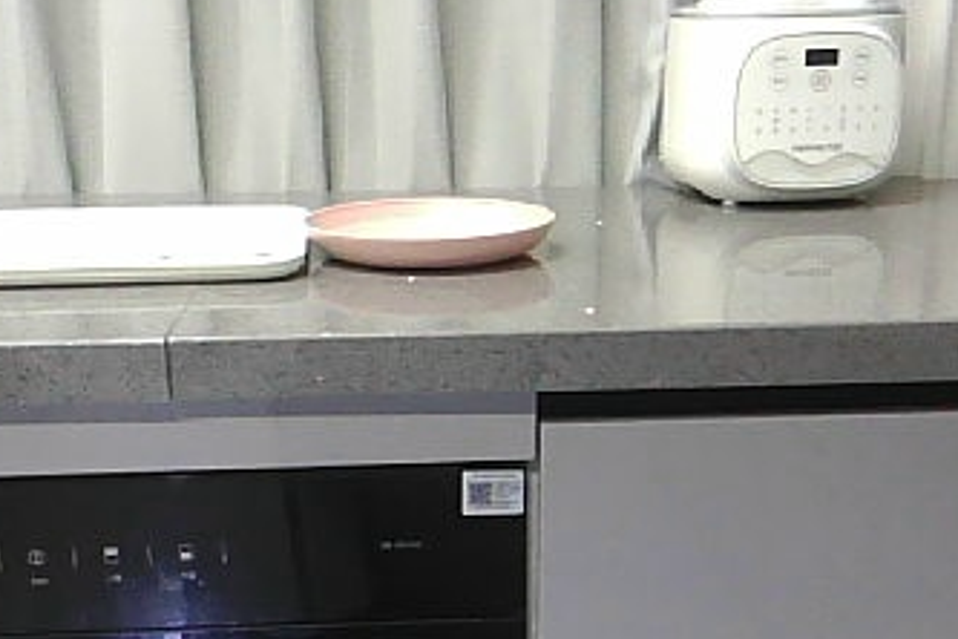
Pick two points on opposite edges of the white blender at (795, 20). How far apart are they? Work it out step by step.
Real span ≈ 20.4 cm
Endpoints: (671, 20), (901, 20)
Apparent span = 901 - 671 = 230 px
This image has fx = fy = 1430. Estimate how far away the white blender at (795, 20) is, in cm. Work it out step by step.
Distance from the camera = focal length · real span / apparent span = 1430 · 20.4 / 230 = 126.8 cm
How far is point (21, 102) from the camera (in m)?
1.427
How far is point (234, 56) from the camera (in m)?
1.445
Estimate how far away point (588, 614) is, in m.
0.954
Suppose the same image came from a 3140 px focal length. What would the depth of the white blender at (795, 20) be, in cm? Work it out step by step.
Distance from the camera = focal length · real span / apparent span = 3140 · 20.4 / 230 = 278.5 cm
